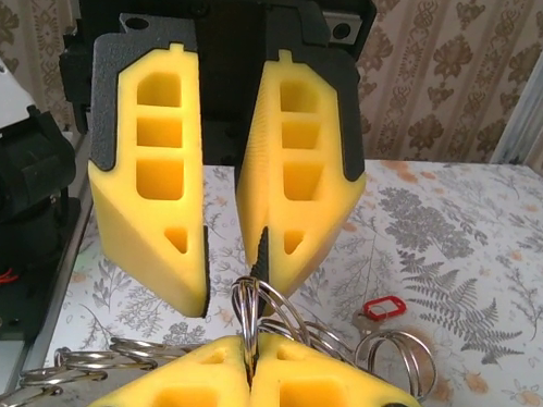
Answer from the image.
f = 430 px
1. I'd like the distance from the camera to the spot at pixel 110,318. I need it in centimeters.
37.3
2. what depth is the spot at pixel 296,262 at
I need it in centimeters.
9.9
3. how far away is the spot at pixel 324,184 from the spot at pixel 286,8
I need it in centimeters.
5.8
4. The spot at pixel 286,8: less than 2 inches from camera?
Nope
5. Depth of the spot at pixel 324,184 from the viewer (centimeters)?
10.8
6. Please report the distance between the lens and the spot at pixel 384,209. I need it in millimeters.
585
